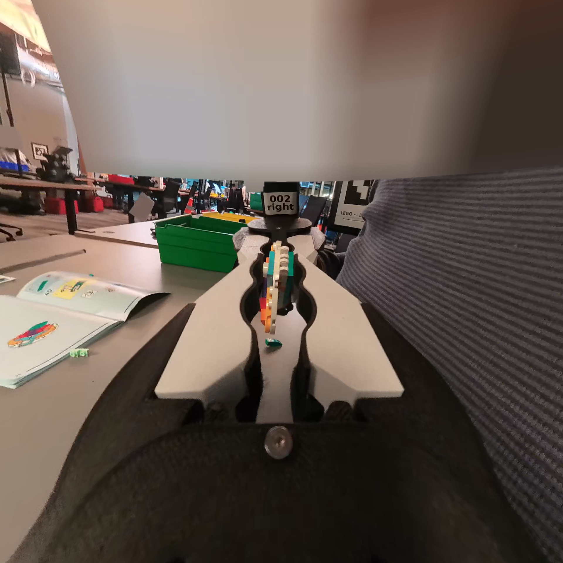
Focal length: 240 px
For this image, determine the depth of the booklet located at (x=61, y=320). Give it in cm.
29.9 cm

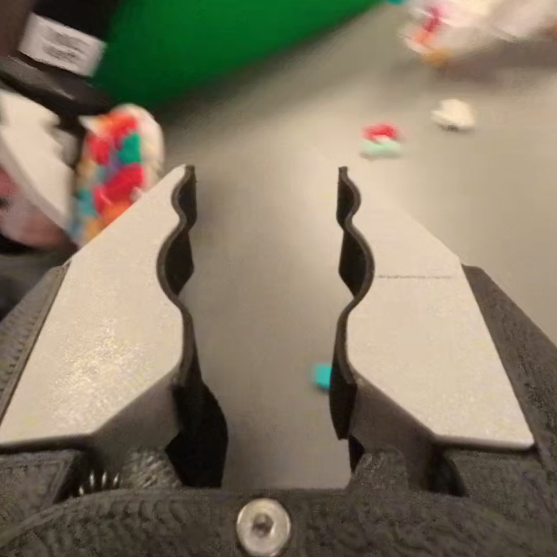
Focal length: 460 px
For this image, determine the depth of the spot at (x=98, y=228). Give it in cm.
17.3 cm

